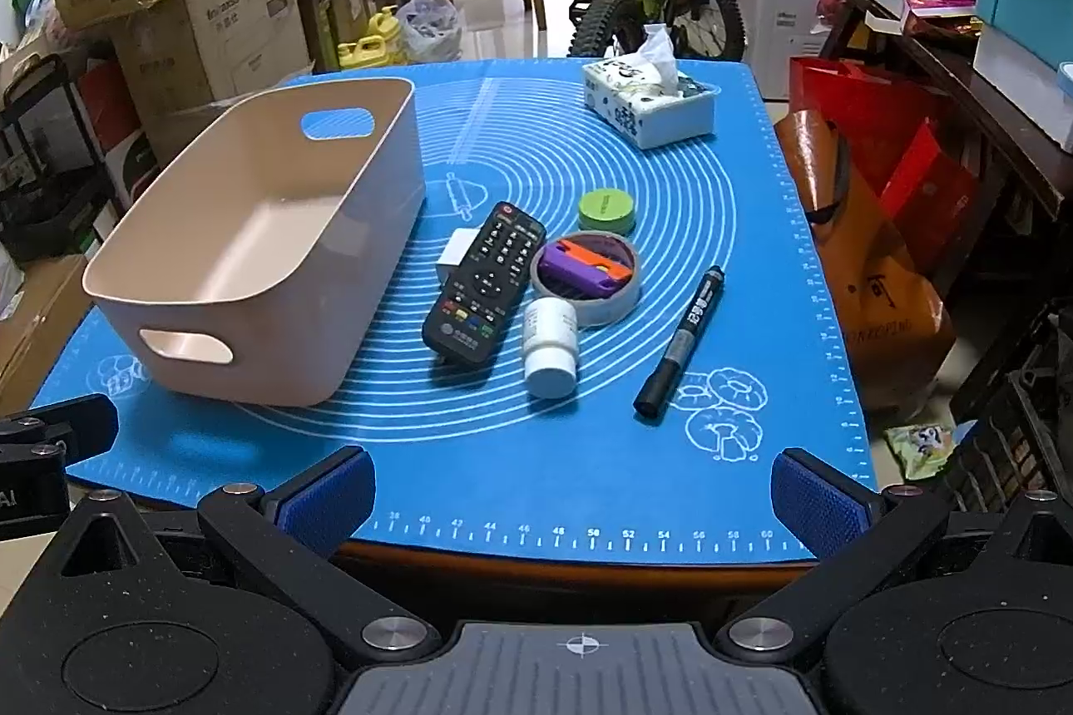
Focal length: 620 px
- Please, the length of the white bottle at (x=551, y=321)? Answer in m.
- 0.07 m, roughly.
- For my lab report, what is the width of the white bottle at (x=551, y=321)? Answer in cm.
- 4 cm or so.
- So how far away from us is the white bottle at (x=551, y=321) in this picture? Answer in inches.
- Looks like 16 in.
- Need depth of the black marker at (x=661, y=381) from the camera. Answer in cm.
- Its depth is about 39 cm.
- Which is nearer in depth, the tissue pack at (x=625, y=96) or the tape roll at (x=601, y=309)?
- Pretty sure it's the tape roll.
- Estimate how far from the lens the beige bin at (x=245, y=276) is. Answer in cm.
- Estimated at 50 cm.
